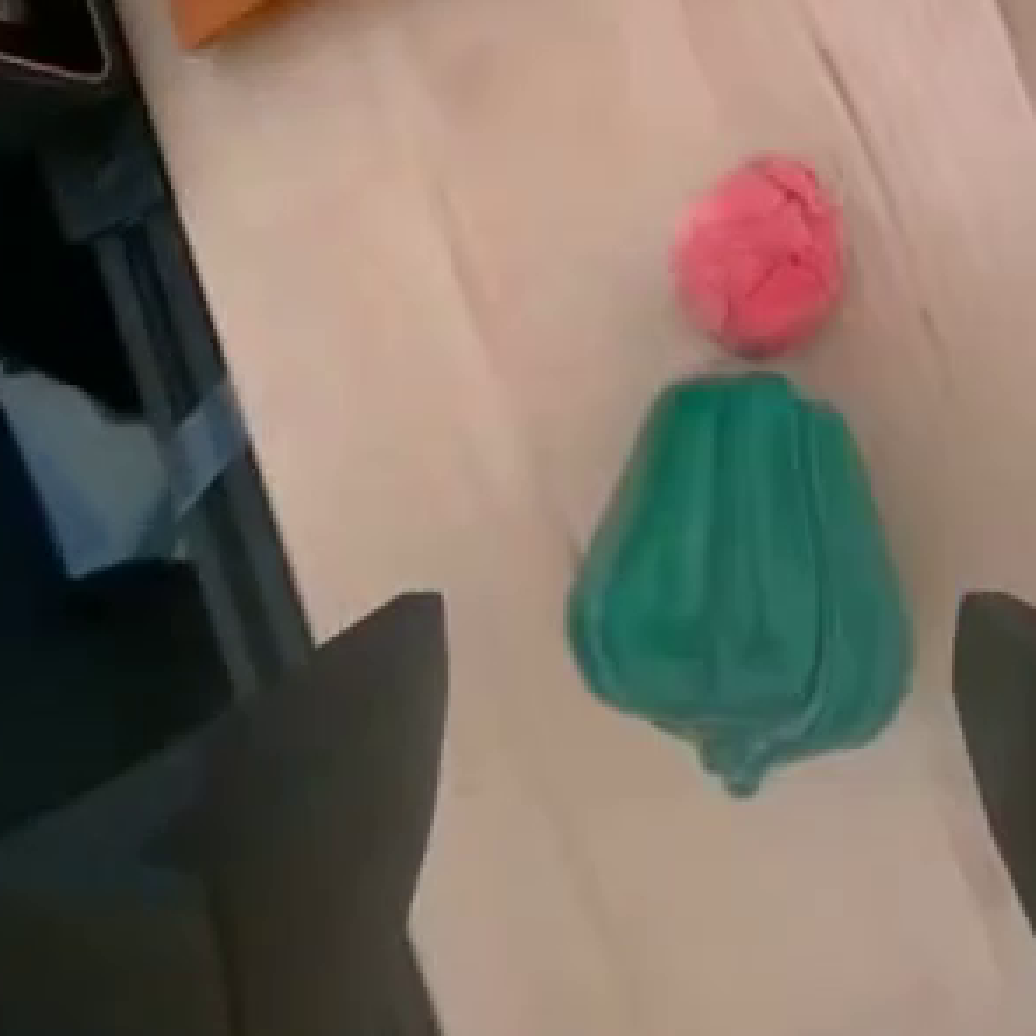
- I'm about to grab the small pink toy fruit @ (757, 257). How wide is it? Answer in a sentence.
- The small pink toy fruit @ (757, 257) is approximately 2.6 cm in width.
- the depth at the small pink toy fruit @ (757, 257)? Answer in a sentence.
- The camera sees the small pink toy fruit @ (757, 257) at a depth of 17.2 cm.
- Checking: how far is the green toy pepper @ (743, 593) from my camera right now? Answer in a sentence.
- From the lens, the green toy pepper @ (743, 593) is about 15.1 cm away.
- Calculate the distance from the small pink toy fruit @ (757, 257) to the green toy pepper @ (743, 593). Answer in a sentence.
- As the crow flies, the small pink toy fruit @ (757, 257) to the green toy pepper @ (743, 593) is 5.2 cm.
